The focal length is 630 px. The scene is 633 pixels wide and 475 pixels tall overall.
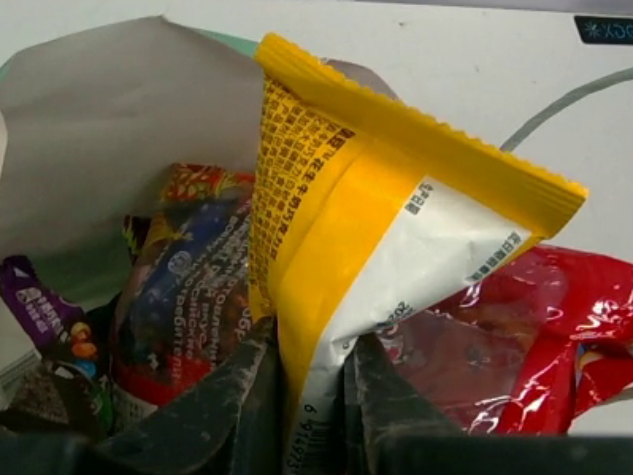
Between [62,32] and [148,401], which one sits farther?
[62,32]

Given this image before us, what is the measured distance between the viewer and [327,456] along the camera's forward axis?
121 millimetres

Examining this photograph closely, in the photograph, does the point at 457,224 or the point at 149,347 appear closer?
the point at 457,224

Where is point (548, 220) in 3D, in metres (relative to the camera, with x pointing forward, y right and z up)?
(0.107, 0.040, 0.003)

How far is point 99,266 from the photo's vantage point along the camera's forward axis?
0.986 ft

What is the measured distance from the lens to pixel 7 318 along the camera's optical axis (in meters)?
0.26

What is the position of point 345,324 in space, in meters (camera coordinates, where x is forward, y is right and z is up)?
(0.111, 0.005, -0.016)

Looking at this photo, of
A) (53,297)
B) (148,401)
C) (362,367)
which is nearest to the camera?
(362,367)

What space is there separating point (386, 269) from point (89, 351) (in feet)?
0.54

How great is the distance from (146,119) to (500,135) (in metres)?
0.41

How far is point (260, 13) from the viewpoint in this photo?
1.724ft

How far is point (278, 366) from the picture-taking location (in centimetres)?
11.8

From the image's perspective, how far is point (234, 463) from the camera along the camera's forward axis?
71 mm

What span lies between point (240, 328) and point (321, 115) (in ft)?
0.35

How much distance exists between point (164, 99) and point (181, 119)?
0.01 meters

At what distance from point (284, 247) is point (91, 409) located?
0.458 feet

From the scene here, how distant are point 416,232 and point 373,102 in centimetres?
2.4

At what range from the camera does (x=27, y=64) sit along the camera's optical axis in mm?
168

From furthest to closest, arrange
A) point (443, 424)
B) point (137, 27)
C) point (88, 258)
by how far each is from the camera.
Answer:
point (88, 258) → point (137, 27) → point (443, 424)

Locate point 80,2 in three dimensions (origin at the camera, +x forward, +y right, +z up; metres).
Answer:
(0.476, -0.176, 0.174)

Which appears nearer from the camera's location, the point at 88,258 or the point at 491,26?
the point at 88,258

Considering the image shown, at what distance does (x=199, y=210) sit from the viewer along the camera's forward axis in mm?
248

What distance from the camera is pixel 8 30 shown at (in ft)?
1.48
